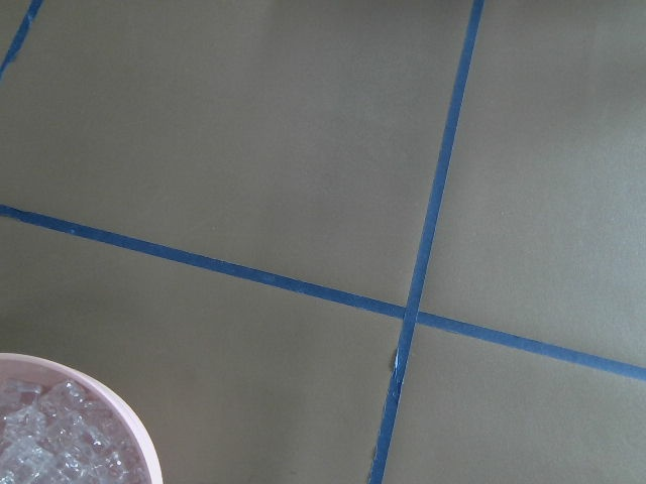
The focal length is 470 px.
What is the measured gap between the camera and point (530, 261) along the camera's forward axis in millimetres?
397

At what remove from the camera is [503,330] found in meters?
0.384

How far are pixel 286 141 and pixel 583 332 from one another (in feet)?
0.980

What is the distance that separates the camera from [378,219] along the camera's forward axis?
40.0cm

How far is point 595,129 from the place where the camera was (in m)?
0.426

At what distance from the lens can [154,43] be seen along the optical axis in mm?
428

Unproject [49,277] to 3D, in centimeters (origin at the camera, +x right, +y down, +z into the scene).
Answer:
(-22.3, 3.0, 37.8)

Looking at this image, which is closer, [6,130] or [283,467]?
[283,467]

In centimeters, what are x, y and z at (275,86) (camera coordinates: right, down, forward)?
(-4.5, -14.0, 42.3)

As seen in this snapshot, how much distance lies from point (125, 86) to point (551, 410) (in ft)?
1.491

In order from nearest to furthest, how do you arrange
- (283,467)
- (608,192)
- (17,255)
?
1. (283,467)
2. (17,255)
3. (608,192)

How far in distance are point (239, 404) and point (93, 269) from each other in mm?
162

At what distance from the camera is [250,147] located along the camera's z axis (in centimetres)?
41.0

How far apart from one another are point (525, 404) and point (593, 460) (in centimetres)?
6.6

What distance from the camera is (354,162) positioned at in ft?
1.346

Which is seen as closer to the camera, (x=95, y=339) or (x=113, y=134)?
(x=95, y=339)

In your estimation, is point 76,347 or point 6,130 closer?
point 76,347

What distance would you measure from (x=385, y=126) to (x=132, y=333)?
276mm

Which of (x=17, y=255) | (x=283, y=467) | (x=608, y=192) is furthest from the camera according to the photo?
(x=608, y=192)

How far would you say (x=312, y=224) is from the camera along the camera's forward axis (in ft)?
1.302

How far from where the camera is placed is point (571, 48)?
1.456ft

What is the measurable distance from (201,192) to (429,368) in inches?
9.43

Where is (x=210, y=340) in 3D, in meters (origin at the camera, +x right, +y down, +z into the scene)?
(-0.091, 0.080, 0.373)
